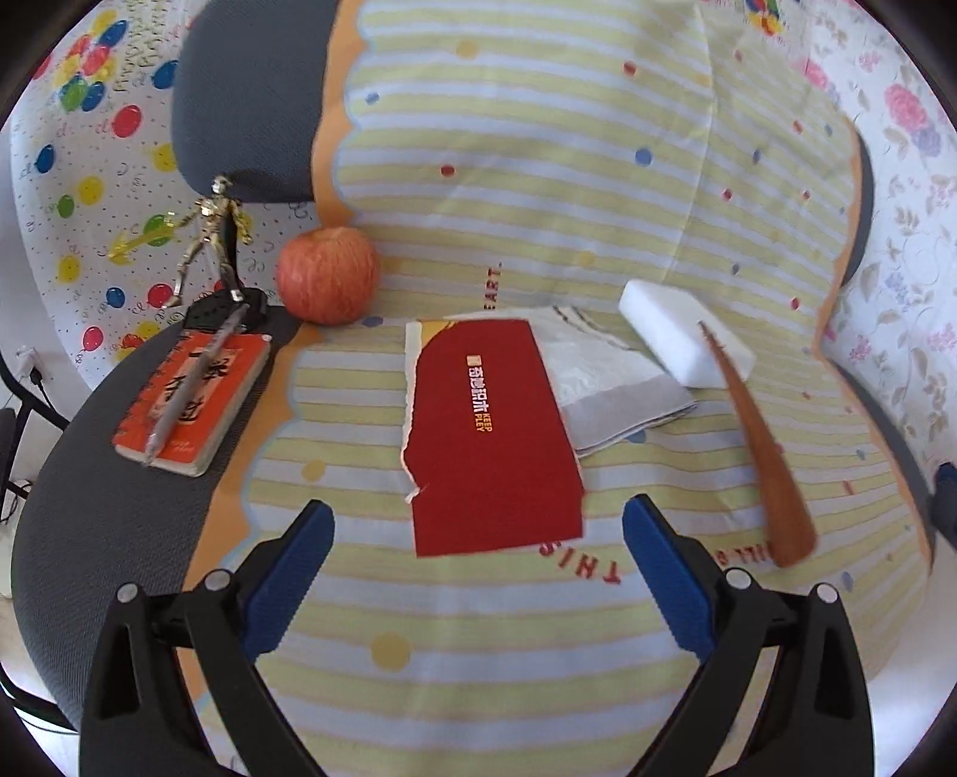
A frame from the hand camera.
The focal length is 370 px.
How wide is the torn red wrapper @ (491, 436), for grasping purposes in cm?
8 centimeters
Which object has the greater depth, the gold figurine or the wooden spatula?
the gold figurine
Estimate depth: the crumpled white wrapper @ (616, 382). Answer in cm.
20 centimeters
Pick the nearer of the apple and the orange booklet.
the orange booklet
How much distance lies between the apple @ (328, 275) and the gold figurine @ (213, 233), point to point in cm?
11 centimeters
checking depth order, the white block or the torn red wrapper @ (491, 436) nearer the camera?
the torn red wrapper
